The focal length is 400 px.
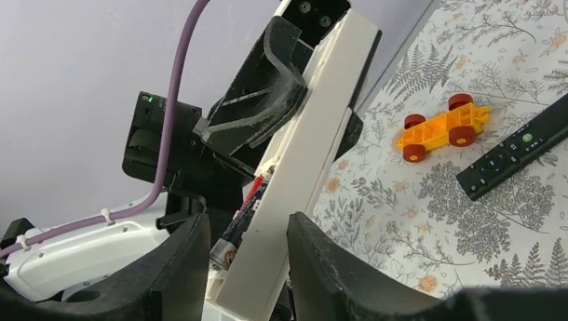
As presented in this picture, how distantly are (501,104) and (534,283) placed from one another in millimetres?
208

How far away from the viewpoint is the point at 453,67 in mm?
573

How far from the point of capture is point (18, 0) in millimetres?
545

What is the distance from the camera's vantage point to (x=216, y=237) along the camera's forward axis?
1.139ft

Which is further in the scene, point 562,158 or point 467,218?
point 467,218

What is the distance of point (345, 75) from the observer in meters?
0.185

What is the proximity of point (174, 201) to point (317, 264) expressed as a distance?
11.44 inches

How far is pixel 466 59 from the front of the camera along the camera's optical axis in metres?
0.559

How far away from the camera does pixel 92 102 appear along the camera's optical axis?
63.0 cm

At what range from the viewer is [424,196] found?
50.8 centimetres

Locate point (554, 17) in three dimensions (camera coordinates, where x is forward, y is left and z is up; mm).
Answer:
(483, -304, 162)

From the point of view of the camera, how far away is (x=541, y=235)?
0.383 meters

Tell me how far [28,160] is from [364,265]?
27.29 inches

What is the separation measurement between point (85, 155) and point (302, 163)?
0.603m

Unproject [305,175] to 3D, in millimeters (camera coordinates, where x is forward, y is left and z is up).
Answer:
(162, -8, -6)

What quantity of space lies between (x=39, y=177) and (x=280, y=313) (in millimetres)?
473

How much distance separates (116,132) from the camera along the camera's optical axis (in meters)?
0.661

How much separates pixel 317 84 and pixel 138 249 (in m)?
0.277

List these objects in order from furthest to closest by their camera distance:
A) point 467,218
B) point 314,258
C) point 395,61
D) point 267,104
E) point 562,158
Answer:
point 395,61 > point 467,218 > point 562,158 > point 267,104 > point 314,258

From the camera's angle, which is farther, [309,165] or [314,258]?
[309,165]

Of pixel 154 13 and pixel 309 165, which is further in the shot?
pixel 154 13

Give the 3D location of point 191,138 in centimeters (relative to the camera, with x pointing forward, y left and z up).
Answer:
(31.5, 7.4, 1.8)

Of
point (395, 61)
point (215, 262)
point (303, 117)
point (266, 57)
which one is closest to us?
point (215, 262)
